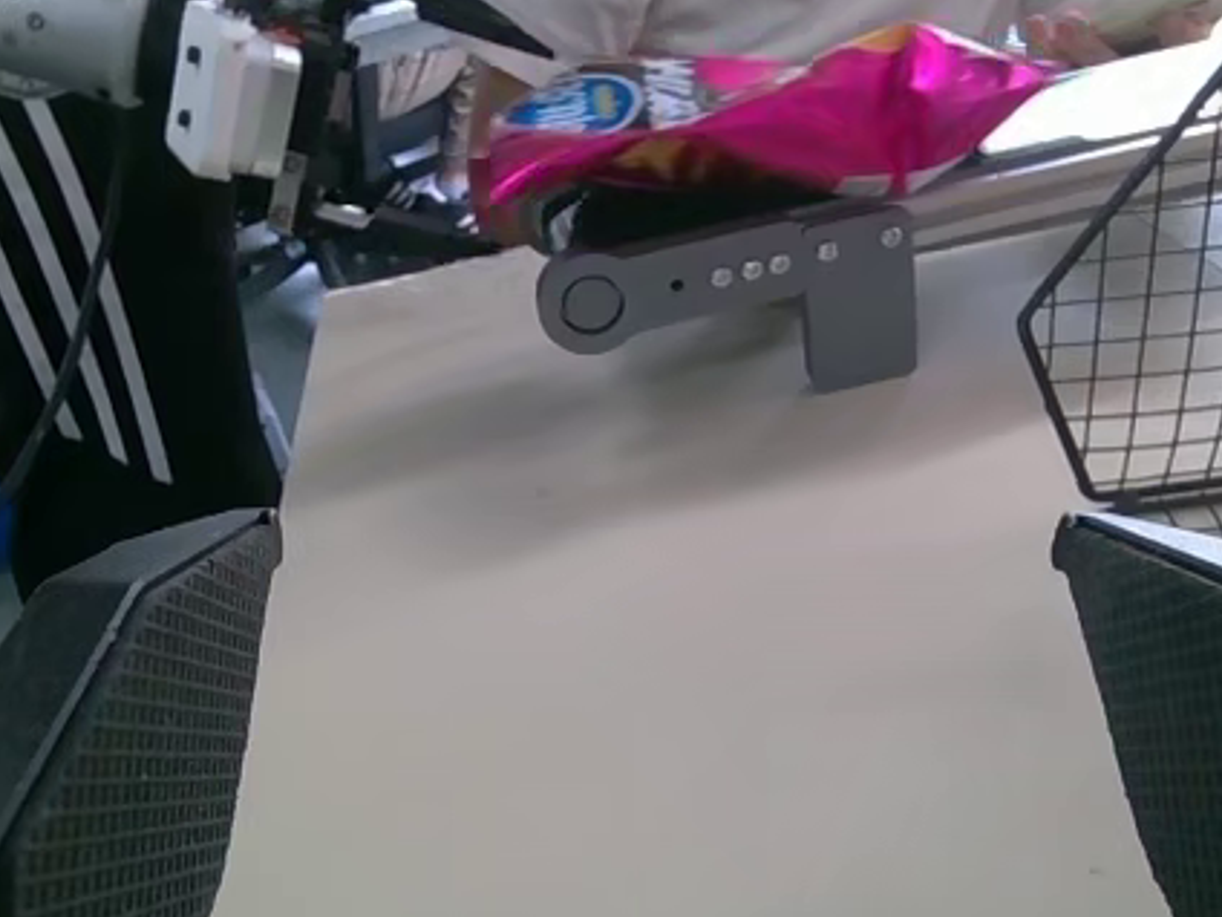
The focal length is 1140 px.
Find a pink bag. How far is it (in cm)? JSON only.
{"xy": [874, 119], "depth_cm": 38.3}
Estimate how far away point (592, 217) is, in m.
0.41
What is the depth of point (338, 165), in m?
0.40
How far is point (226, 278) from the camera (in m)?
0.72
